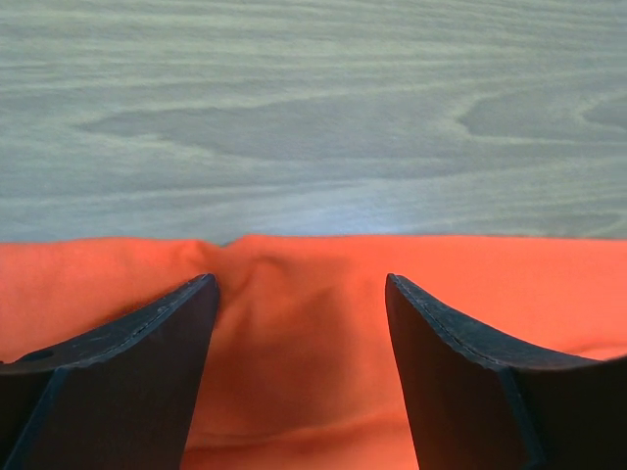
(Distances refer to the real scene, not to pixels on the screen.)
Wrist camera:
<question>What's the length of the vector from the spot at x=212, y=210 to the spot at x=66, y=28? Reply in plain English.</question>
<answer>Best guess: 92 millimeters.</answer>
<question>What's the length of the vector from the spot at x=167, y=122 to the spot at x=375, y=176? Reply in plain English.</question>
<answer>Best guess: 100 millimeters.</answer>
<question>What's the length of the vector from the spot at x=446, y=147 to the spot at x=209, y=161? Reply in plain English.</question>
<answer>Best guess: 129 millimeters.</answer>
